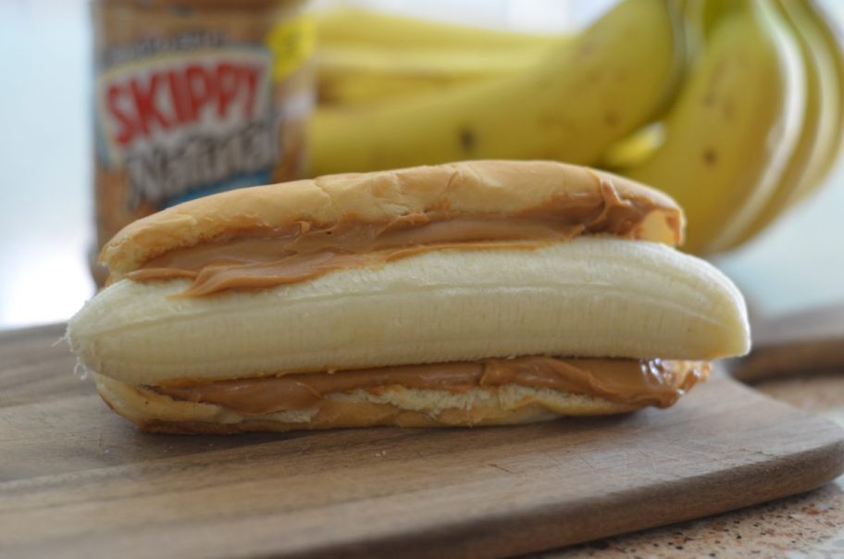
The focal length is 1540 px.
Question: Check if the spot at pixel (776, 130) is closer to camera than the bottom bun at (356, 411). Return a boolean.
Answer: False

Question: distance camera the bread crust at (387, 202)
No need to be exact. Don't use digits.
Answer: Thirty-nine centimetres.

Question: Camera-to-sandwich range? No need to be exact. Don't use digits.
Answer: Thirty-nine centimetres.

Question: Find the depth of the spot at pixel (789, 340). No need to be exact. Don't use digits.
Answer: Forty-eight centimetres.

